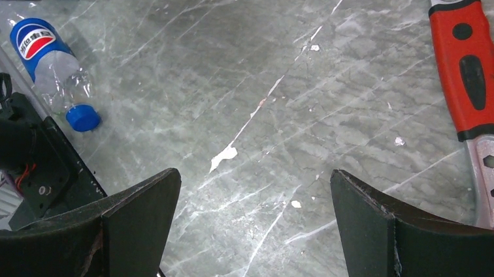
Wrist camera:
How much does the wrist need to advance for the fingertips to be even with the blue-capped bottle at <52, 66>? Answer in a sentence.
The blue-capped bottle at <52, 66> is 0.199 m ahead.
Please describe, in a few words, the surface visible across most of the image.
A grey, scuffed surface with white marks.
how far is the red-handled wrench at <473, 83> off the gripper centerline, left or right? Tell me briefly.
0.148 m right, roughly.
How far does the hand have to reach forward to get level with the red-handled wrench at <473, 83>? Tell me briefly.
0.074 m forward.
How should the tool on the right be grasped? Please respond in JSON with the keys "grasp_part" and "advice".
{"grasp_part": "the red and black handle", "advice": "Close the gripper firmly across the width of the handle and lift it steadily, as the tool may be heavy."}
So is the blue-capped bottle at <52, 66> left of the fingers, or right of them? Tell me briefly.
Left, judging by the image.
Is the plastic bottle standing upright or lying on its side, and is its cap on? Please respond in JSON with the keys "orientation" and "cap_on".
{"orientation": "lying on its side", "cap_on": true}
